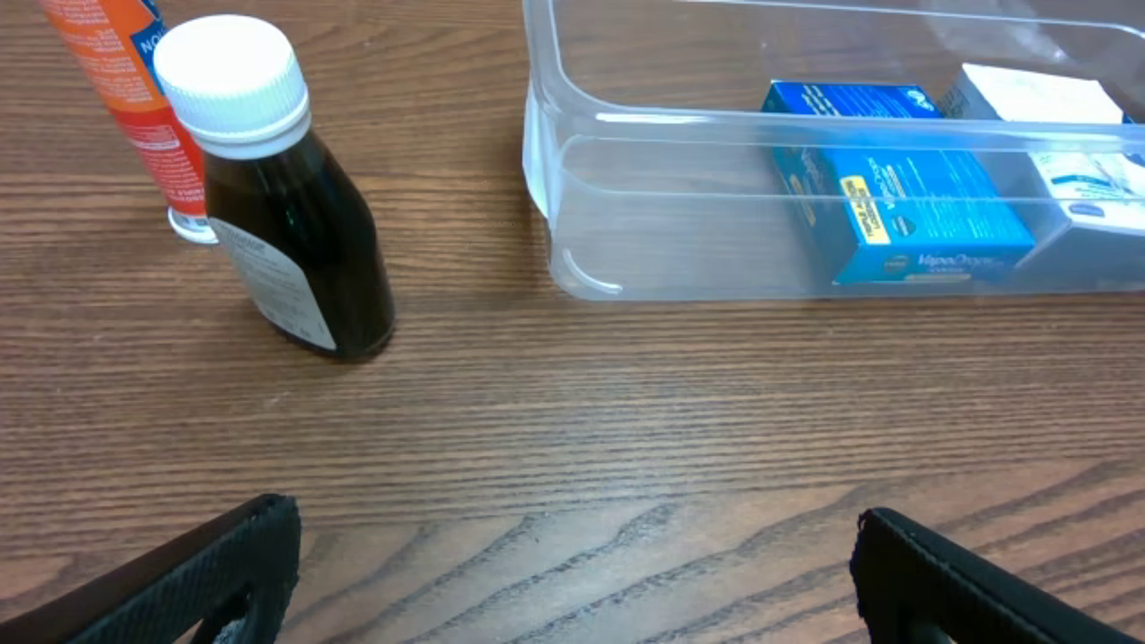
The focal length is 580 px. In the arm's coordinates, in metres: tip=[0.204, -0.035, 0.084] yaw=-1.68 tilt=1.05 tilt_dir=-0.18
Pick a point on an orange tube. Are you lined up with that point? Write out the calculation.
Orange tube: pixel (113, 29)
Going straight down, the gripper lands at: (533, 613)
Gap right in the picture ≈ -0.133 m
Gap up in the picture ≈ 0.138 m
Picture right, in the arm's axes = (cos(yaw), sin(yaw)) = (cos(-1.68), sin(-1.68)) = (-0.109, -0.994)
Picture up, in the arm's axes = (-sin(yaw), cos(yaw)) = (0.994, -0.109)
Move = gap right × picture right + gap up × picture up = -0.133 × (-0.109, -0.994) + 0.138 × (0.994, -0.109) = (0.152, 0.117) m
Goal = tip + move = (0.204, -0.035) + (0.152, 0.117) = (0.356, 0.082) m
Length of the move = √(0.152² + 0.117²) = 0.192 m
Lined up (within 0.02 m)? 0.192 ≥ 0.02, so no
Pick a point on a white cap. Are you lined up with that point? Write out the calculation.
White cap: pixel (228, 72)
Going straight down, the gripper lands at: (533, 613)
Gap right in the picture ≈ -0.078 m
Gap up in the picture ≈ 0.092 m
Picture right, in the arm's axes = (cos(yaw), sin(yaw)) = (cos(-1.68), sin(-1.68)) = (-0.109, -0.994)
Picture up, in the arm's axes = (-sin(yaw), cos(yaw)) = (0.994, -0.109)
Move = gap right × picture right + gap up × picture up = -0.078 × (-0.109, -0.994) + 0.092 × (0.994, -0.109) = (0.100, 0.068) m
Goal = tip + move = (0.204, -0.035) + (0.100, 0.068) = (0.304, 0.033) m
Length of the move = √(0.100² + 0.068²) = 0.121 m
Lined up (within 0.02 m)? 0.121 ≥ 0.02, so no
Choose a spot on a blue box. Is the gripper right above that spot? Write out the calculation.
Blue box: pixel (900, 233)
Going straight down, the gripper lands at: (533, 613)
Gap right in the picture ≈ 0.134 m
Gap up in the picture ≈ 0.131 m
Picture right, in the arm's axes = (cos(yaw), sin(yaw)) = (cos(-1.68), sin(-1.68)) = (-0.109, -0.994)
Picture up, in the arm's axes = (-sin(yaw), cos(yaw)) = (0.994, -0.109)
Move = gap right × picture right + gap up × picture up = 0.134 × (-0.109, -0.994) + 0.131 × (0.994, -0.109) = (0.116, -0.147) m
Goal = tip + move = (0.204, -0.035) + (0.116, -0.147) = (0.320, -0.182) m
Length of the move = √(0.116² + (-0.147)²) = 0.187 m
Lined up (within 0.02 m)? 0.187 ≥ 0.02, so no
